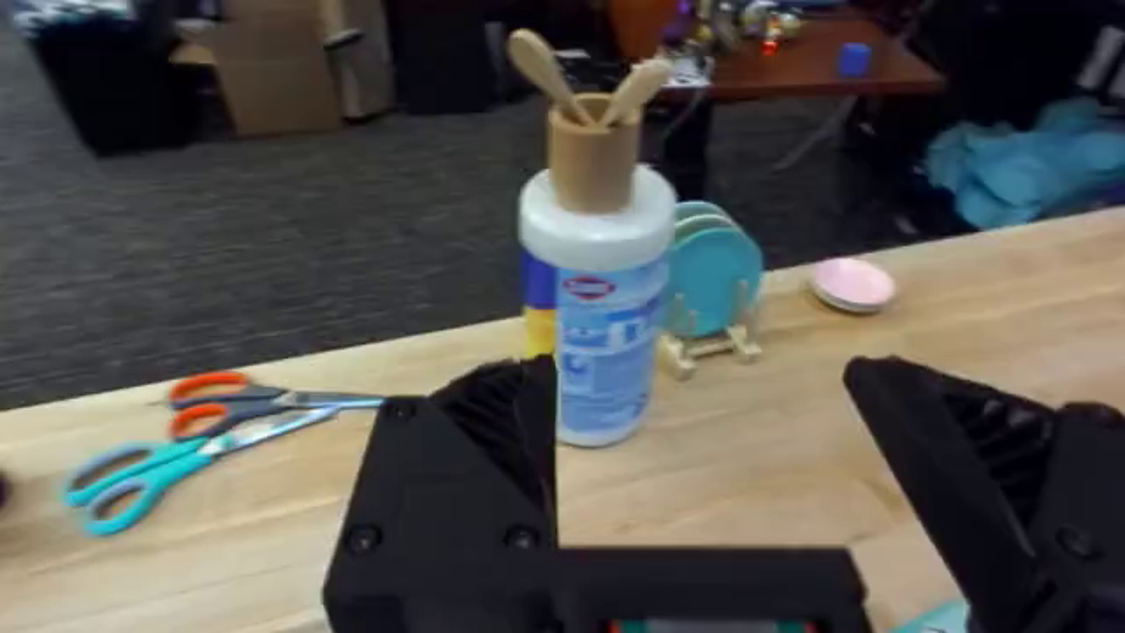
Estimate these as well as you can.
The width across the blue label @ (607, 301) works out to 7.3 cm.
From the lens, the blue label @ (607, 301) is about 43.4 cm away.
